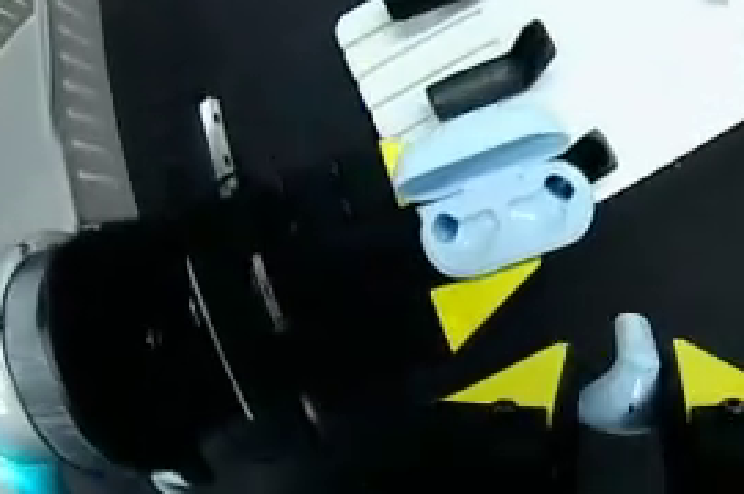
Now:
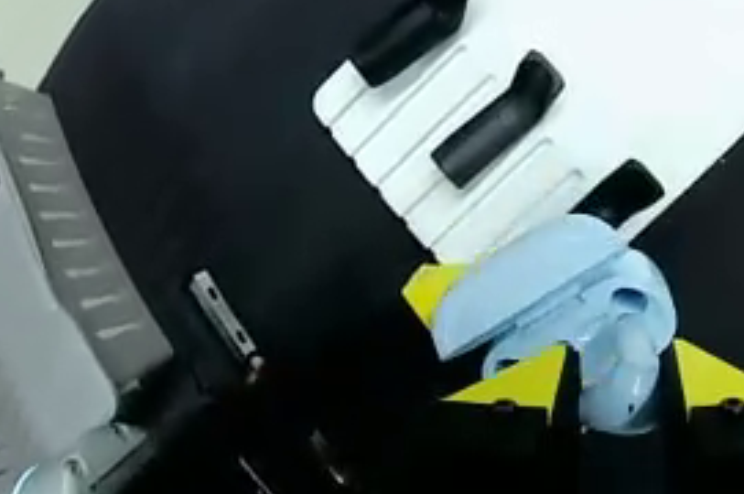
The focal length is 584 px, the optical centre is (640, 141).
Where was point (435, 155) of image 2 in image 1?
[429, 90]
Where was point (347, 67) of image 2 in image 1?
[375, 1]
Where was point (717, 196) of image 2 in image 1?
[669, 193]
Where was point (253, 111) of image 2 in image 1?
[281, 20]
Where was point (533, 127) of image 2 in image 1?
[521, 91]
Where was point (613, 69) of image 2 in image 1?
[603, 59]
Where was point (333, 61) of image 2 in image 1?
out of view
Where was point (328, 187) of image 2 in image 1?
[328, 99]
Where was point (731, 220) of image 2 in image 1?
[673, 219]
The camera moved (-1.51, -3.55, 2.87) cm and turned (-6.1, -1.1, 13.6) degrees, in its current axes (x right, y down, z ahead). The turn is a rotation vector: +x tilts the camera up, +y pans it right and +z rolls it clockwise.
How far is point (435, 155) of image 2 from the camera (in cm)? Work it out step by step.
In image 1: (429, 90)
Lens distortion: too large to triangulate
Estimated depth ≈ 23.8 cm
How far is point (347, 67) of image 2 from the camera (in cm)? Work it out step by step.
In image 1: (375, 1)
Lens distortion: too large to triangulate
Estimated depth ≈ 25.9 cm
